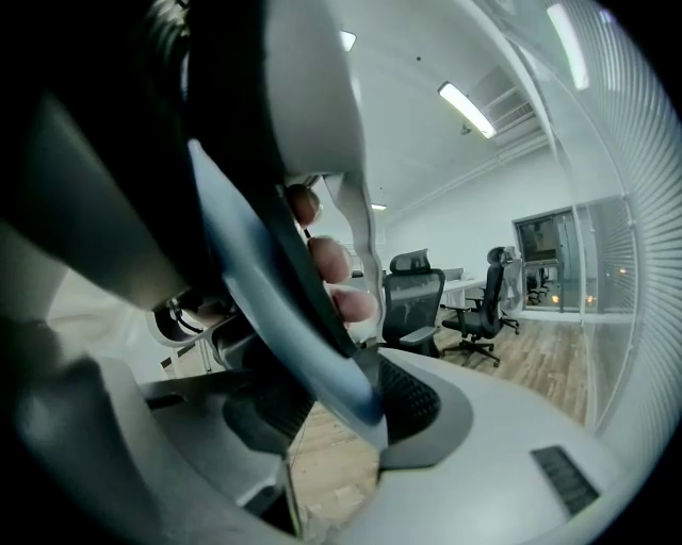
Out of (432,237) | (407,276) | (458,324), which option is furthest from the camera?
(432,237)

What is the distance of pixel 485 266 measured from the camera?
2.822m

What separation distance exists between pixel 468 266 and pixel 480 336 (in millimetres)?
2429

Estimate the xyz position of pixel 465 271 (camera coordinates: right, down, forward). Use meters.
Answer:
(2.835, -0.048, 3.274)

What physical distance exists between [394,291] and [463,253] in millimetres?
3128

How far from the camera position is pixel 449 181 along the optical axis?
3.137 metres

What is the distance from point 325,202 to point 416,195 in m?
2.735

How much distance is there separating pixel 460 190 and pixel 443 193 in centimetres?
47.8

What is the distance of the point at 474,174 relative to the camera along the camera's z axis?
255.2 cm

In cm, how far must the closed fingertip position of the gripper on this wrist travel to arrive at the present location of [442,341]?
286.6

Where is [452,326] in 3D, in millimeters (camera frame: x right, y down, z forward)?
(1226, 595, 1586)

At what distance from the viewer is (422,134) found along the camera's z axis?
240.5cm

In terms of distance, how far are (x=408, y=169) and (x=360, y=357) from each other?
4.270 m

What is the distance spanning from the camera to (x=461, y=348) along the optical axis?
1.703m

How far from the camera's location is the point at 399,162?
10.707 feet

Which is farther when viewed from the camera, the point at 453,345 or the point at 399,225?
the point at 399,225

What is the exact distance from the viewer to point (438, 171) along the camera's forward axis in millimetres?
3358

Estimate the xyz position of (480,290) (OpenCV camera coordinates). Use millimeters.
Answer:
(2513, 298, 2465)

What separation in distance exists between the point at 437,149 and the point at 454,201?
1.283m

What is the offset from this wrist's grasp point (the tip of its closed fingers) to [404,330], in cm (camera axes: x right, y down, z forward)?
(47.9, 39.2, 108.0)

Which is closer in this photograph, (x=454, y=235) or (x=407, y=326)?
(x=407, y=326)

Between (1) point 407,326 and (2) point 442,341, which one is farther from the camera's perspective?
(2) point 442,341

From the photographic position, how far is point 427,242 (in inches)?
165.88

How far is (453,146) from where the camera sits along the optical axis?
8.203ft

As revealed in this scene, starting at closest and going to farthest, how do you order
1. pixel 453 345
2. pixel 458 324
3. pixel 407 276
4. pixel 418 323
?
1. pixel 418 323
2. pixel 407 276
3. pixel 458 324
4. pixel 453 345

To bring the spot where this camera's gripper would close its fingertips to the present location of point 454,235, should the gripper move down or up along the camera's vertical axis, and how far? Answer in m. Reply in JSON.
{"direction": "up", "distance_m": 0.987}
